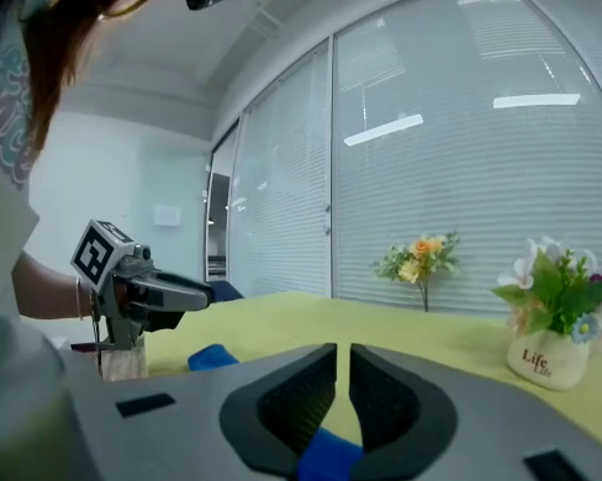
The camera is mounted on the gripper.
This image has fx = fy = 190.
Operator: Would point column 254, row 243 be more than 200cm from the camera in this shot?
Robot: no
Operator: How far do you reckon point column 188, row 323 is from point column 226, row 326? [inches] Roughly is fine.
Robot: around 4in
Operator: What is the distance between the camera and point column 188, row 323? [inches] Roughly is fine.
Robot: around 18in
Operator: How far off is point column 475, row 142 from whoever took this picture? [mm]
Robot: around 366mm
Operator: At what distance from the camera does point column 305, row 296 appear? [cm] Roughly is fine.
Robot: around 76cm
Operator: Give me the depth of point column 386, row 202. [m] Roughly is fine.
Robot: around 0.59m
